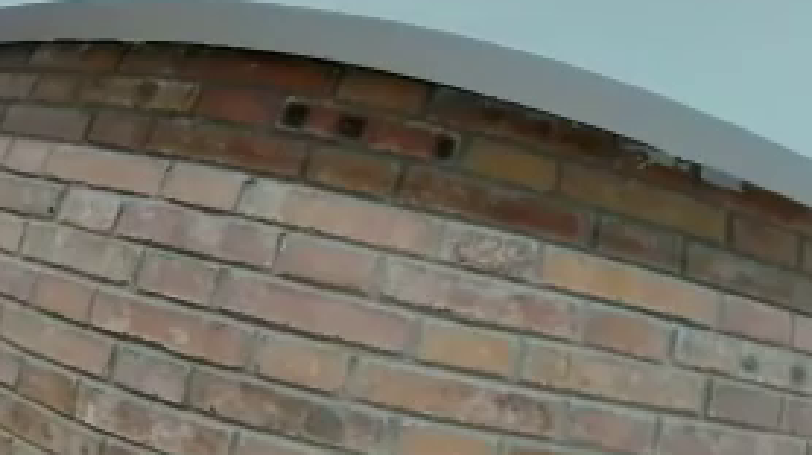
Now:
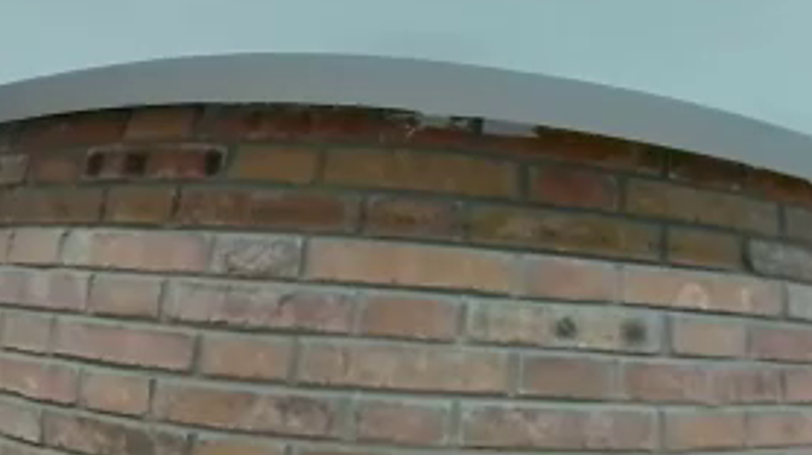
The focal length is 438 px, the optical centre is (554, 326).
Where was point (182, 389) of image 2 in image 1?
[388, 370]
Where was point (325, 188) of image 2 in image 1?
[564, 199]
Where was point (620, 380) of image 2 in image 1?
[786, 413]
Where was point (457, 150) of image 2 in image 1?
[680, 190]
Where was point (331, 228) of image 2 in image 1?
[568, 239]
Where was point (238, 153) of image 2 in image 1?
[476, 144]
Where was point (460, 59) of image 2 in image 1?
[743, 124]
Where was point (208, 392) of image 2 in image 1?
[420, 377]
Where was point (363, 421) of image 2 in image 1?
[576, 424]
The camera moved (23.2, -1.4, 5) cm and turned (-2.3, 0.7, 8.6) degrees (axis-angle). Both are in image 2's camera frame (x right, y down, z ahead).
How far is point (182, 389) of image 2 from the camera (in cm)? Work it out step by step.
In image 1: (388, 370)
Lens distortion: too large to triangulate
Depth by eye ~ 39.0 cm
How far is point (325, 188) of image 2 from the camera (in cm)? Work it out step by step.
In image 1: (564, 199)
Lens distortion: too large to triangulate
Depth by eye ~ 43.6 cm
